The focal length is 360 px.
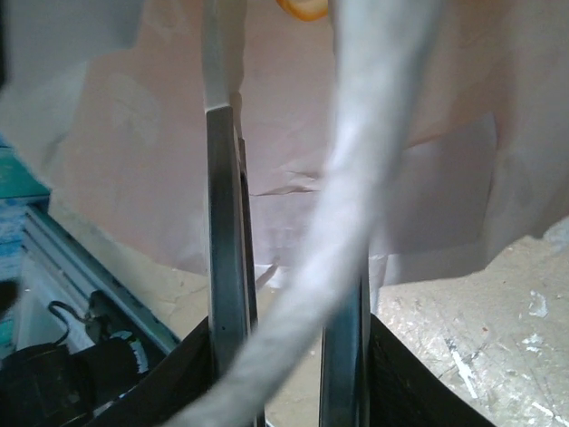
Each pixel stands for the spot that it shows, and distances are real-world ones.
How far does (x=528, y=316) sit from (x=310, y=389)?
0.562 ft

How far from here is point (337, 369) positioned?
0.250ft

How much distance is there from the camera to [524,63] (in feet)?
0.623

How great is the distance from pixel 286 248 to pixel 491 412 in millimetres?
170

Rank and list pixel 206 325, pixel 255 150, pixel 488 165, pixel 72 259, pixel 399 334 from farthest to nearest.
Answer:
pixel 72 259
pixel 255 150
pixel 399 334
pixel 488 165
pixel 206 325

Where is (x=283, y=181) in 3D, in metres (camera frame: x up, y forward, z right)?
(0.024, 0.269, -0.001)

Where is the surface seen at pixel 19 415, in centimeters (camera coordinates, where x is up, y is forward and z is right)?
(-16.5, 28.8, -21.6)

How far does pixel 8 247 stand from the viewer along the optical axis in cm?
56.0

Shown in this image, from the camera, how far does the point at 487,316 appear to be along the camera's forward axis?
8.44 inches

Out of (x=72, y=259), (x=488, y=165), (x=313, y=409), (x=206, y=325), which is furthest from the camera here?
(x=72, y=259)

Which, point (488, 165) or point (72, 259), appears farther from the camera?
point (72, 259)

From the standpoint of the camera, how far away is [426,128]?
0.218m

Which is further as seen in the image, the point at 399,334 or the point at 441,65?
the point at 399,334

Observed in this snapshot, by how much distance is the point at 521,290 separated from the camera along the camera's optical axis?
0.204 metres

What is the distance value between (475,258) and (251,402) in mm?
187

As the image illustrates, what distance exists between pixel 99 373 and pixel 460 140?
0.382 meters

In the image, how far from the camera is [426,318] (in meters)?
0.235

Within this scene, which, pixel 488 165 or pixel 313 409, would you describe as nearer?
pixel 488 165

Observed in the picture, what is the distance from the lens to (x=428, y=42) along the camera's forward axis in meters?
0.203

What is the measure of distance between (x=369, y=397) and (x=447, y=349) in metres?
0.182

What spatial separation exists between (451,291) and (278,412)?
0.189 m

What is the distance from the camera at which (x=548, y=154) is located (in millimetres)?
188

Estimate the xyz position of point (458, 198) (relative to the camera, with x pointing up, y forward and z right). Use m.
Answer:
(0.009, 0.213, 0.105)
